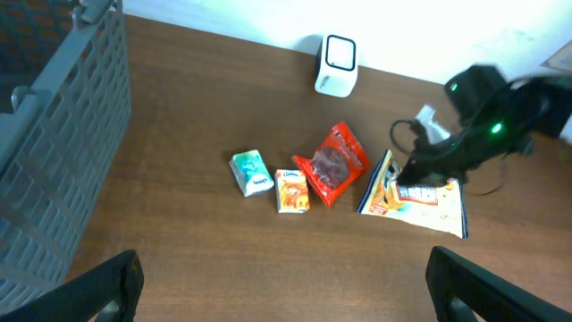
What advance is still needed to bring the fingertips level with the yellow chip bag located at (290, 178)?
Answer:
Something like 37.5 cm.
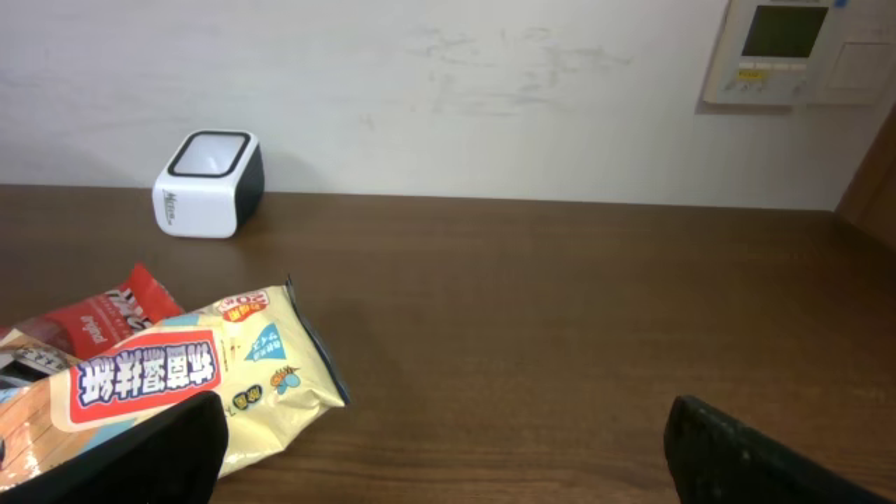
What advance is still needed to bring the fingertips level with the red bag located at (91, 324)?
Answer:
Something like 19.4 cm.
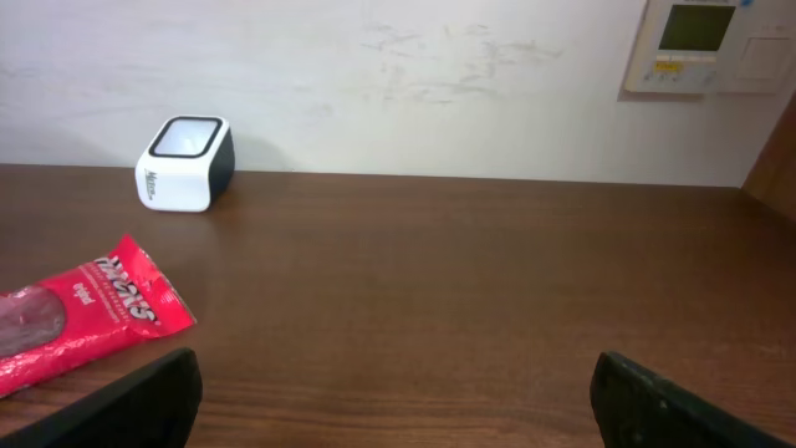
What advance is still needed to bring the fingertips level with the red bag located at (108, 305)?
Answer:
Something like 18.3 cm.
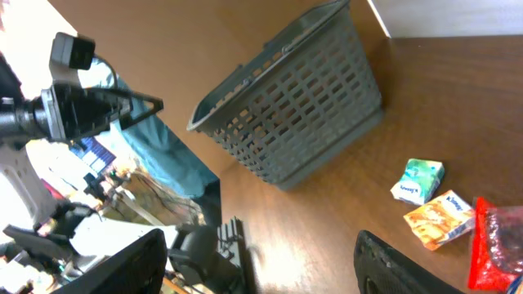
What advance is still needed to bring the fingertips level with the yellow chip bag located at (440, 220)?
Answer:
Something like 20.2 cm.
